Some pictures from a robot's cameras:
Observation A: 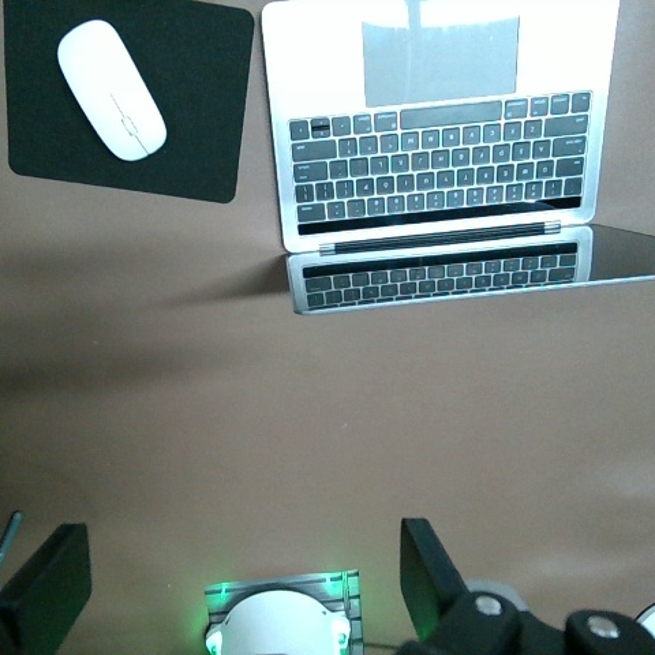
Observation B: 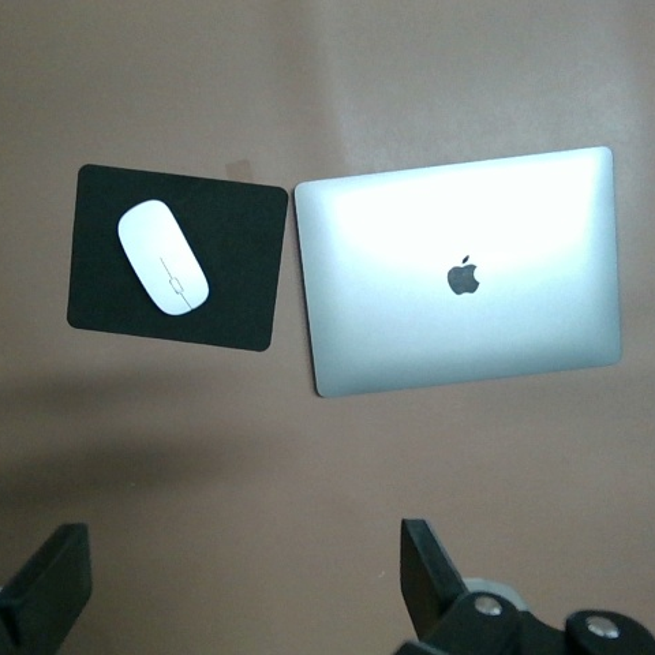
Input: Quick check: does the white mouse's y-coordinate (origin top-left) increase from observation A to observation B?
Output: yes
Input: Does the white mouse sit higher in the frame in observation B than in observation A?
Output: no
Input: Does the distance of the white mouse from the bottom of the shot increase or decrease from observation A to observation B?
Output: decrease
